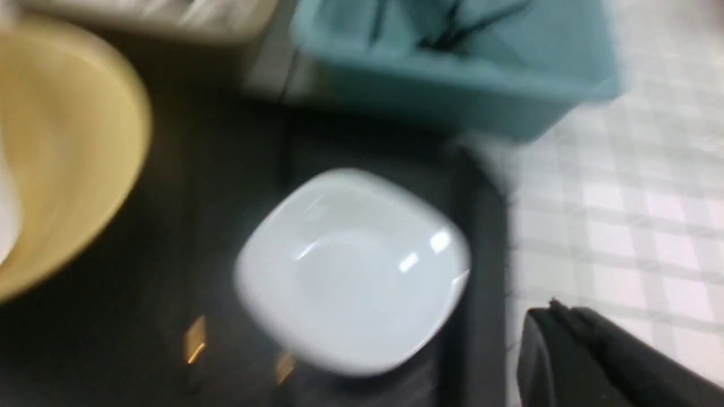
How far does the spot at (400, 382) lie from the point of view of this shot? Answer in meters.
Maybe 0.314 m.
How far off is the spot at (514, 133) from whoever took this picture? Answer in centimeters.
About 42.3 cm from the camera.
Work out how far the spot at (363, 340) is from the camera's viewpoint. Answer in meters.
About 0.311 m from the camera.
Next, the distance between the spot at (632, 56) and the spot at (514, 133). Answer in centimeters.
It's about 20.6 cm.
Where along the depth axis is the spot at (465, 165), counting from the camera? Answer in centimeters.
40.1 cm from the camera.
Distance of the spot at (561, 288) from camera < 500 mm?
yes
